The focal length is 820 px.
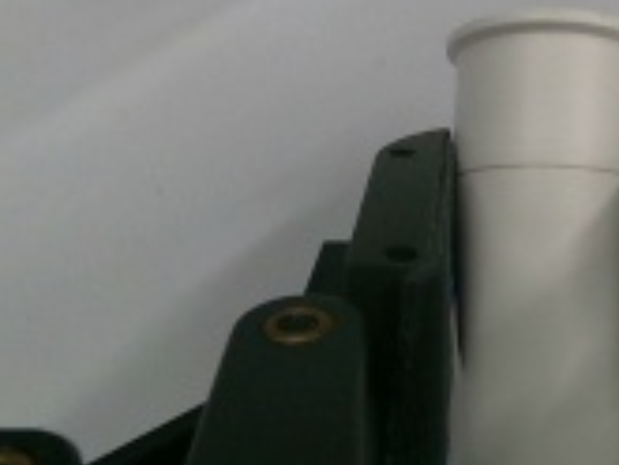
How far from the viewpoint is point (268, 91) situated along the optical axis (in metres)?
0.15

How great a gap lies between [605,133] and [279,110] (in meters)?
0.07

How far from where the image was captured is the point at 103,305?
5.21 inches

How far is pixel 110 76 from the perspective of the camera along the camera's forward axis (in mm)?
149

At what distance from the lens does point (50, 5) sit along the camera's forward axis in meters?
0.16

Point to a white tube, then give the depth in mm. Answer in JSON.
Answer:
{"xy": [553, 234], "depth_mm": 89}

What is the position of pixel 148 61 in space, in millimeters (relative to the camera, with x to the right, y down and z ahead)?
(-27, -30, 150)

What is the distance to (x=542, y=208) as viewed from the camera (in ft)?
0.30

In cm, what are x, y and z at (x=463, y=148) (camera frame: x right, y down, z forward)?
(1.9, -1.0, 9.9)

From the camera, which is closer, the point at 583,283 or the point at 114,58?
the point at 583,283

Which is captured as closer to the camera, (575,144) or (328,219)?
(575,144)

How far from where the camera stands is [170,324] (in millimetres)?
130

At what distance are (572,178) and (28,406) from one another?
8.3cm

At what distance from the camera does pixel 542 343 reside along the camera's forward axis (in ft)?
0.28

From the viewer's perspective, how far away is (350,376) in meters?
0.07

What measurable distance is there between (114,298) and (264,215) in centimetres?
2.5

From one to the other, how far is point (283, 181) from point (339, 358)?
0.07 metres
